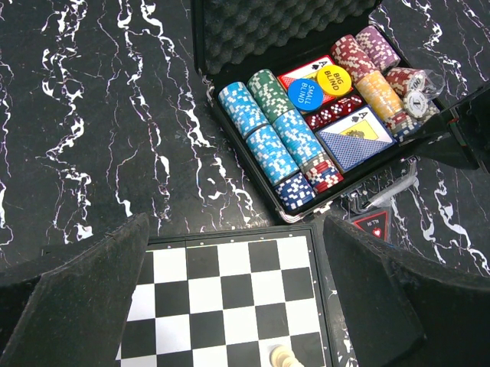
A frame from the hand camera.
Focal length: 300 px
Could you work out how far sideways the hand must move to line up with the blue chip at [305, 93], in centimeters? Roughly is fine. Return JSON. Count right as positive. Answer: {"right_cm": 9}
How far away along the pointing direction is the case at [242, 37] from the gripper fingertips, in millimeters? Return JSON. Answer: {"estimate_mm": 290}
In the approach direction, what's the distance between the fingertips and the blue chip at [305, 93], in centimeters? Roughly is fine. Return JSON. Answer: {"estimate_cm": 28}
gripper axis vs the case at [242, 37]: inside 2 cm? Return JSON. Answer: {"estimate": false}
